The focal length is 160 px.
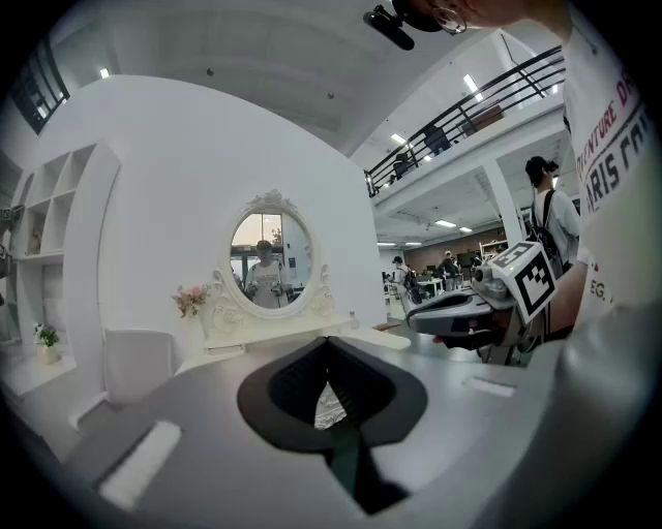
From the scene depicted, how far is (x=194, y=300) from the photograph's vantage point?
0.535m

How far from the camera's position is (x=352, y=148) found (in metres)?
3.938

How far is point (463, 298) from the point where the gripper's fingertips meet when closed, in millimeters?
198

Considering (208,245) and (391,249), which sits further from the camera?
(391,249)

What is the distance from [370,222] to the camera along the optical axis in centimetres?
125.8

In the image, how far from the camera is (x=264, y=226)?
0.837 m

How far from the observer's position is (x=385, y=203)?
11.762 ft

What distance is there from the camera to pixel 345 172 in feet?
4.001

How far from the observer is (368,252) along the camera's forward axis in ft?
3.863

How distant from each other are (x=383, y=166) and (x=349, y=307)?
14.013 ft

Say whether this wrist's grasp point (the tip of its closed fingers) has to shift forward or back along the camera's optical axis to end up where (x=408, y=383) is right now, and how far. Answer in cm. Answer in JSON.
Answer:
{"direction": "back", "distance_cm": 5.9}

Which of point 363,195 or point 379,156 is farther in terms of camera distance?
point 379,156

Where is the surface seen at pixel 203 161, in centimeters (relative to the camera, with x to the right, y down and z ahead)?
(-73.9, -59.6, 67.6)

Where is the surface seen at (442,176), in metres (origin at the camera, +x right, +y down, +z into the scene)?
(2.101, -1.605, 2.302)

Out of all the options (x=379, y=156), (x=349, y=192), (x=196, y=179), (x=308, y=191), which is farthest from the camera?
(x=379, y=156)

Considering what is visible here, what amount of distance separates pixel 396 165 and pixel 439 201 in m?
1.368

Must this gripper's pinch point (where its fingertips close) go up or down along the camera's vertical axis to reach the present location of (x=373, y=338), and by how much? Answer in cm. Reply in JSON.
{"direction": "down", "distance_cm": 32.7}

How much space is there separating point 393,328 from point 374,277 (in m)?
0.406

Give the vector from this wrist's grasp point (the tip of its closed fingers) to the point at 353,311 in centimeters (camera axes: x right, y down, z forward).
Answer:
(14.6, 25.6, 84.0)

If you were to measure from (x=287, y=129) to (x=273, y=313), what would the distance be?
4.435 ft

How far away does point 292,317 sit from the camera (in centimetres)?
80.5

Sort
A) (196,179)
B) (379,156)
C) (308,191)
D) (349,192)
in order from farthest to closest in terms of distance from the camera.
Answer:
(379,156), (349,192), (308,191), (196,179)

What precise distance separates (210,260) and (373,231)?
1.157 meters

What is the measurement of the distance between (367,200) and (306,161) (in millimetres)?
603

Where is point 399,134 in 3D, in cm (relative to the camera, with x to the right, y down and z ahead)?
(214.0, -386.1, 368.9)

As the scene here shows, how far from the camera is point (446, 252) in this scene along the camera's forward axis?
176.96 inches

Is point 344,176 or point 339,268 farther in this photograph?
point 344,176
